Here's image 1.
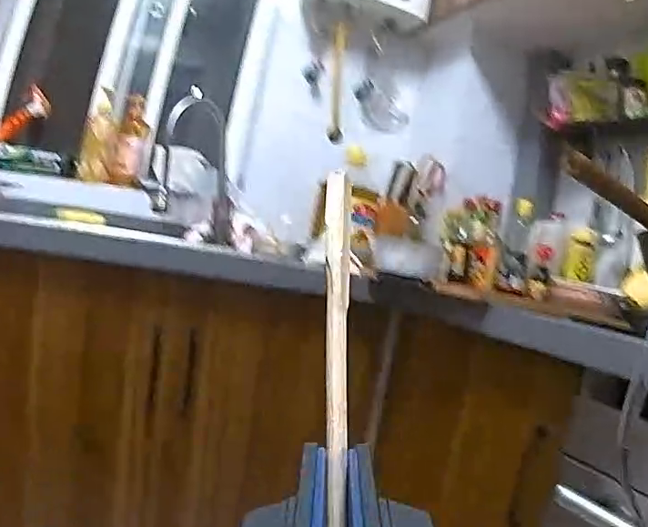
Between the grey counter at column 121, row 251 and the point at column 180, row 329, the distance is 16.8 centimetres.
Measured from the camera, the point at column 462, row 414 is 82.5 centimetres away.
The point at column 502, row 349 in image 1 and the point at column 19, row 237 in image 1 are 76.1 centimetres apart.
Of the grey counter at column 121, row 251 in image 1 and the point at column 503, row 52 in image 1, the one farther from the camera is the point at column 503, row 52 in image 1.
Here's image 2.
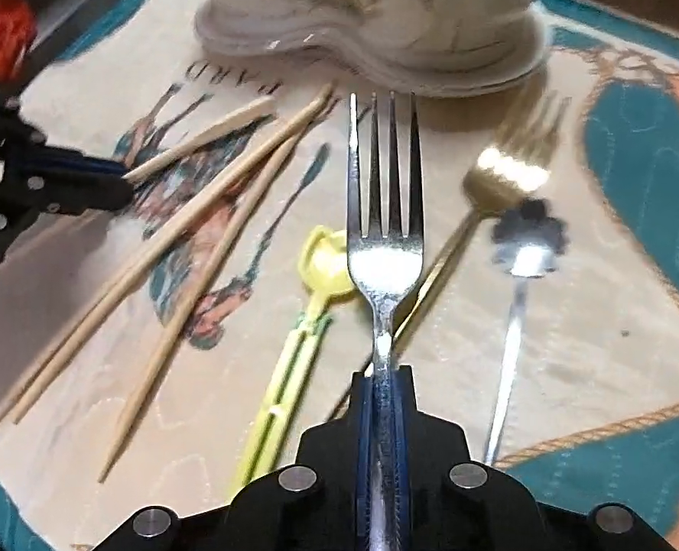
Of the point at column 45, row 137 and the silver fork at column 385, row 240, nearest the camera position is the silver fork at column 385, row 240.
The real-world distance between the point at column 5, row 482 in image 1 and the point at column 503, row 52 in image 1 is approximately 161.9 centimetres.
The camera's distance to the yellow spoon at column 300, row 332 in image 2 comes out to 15.8 centimetres.
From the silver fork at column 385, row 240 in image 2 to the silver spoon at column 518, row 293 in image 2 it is 5.4 centimetres.
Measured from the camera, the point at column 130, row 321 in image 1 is 89.6 centimetres away.
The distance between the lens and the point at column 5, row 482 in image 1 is 82.2 centimetres.
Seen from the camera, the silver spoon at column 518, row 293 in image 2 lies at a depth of 15.4 centimetres.
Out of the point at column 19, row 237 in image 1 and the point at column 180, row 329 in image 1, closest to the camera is the point at column 19, row 237 in image 1.
